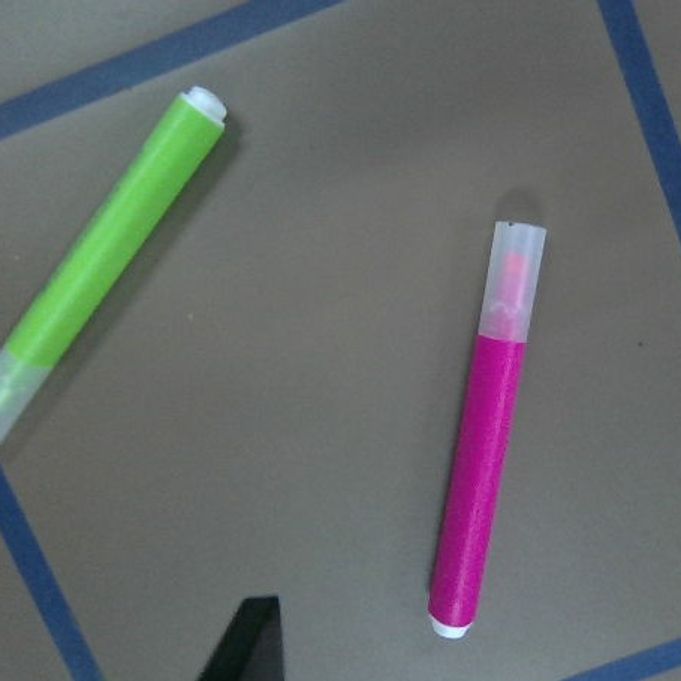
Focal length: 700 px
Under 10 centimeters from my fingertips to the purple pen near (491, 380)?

Yes.

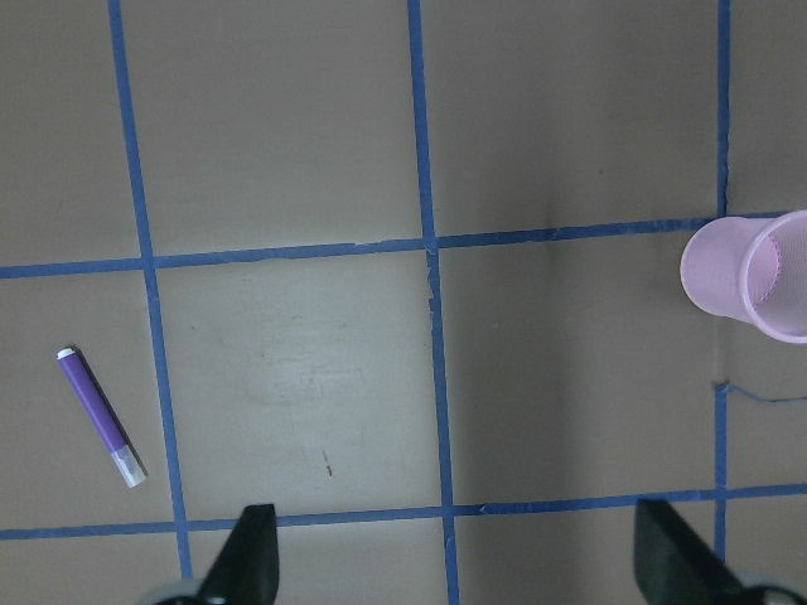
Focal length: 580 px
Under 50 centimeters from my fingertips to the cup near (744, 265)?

Yes.

